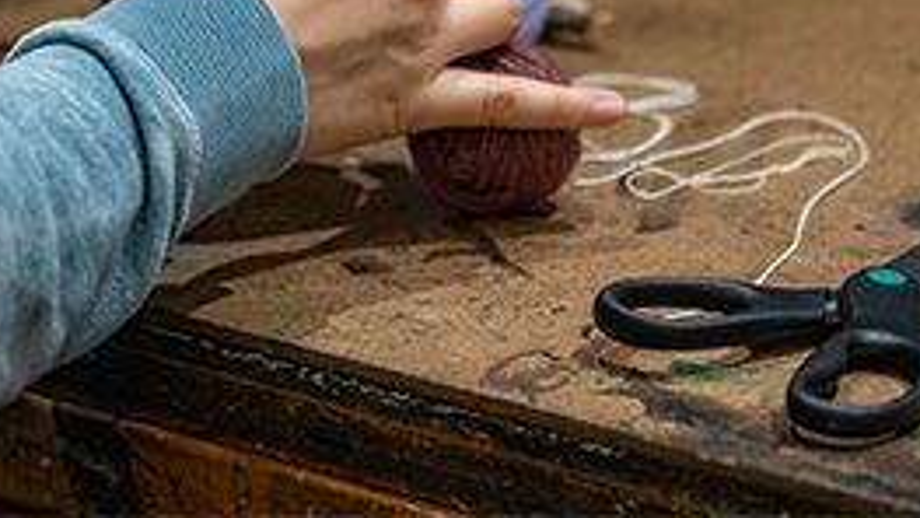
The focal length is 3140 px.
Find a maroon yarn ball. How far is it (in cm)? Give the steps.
Location: (498, 148)
Edges: (453, 204), (557, 64)
Span in pixels = √((557 - 453)² + (204 - 64)²) = 174 px
Actual span ≈ 6.9 cm
Distance from the camera = focal length × actual span / span in pixels = 3140 × 6.9 / 174 = 124.5 cm
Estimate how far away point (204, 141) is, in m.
1.122
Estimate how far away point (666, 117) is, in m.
1.325
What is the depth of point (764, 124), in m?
1.313
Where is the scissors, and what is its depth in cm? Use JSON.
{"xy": [834, 320], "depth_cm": 113.2}
